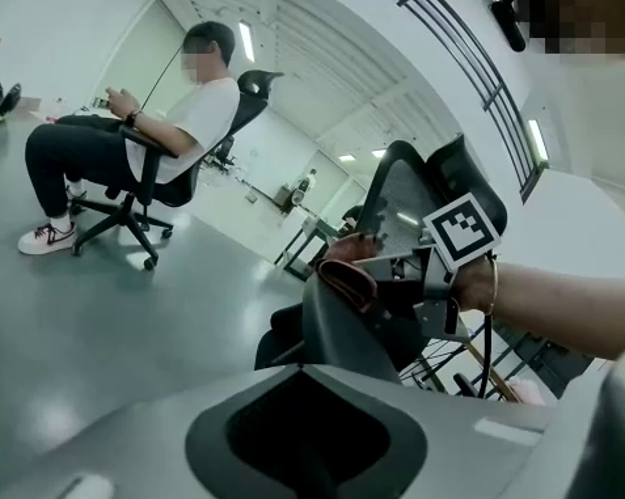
1. Seen from the camera, which is farther off, pixel (x=212, y=350) or the cloth at (x=345, y=282)? Return JSON.
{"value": "pixel (x=212, y=350)"}
2. Compare the depth of pixel (x=208, y=174) and pixel (x=300, y=147); which is closer to the camera? Return JSON.
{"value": "pixel (x=208, y=174)"}
3. At what distance from the camera does pixel (x=450, y=258) appear? Report lengths in m. Return JSON.
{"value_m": 0.18}
4. the depth at pixel (x=425, y=257)? Report lengths in m. Return JSON.
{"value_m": 0.21}
5. Which of these is closer to the viewer: pixel (x=220, y=151) or pixel (x=294, y=261)? Return JSON.
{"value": "pixel (x=294, y=261)"}
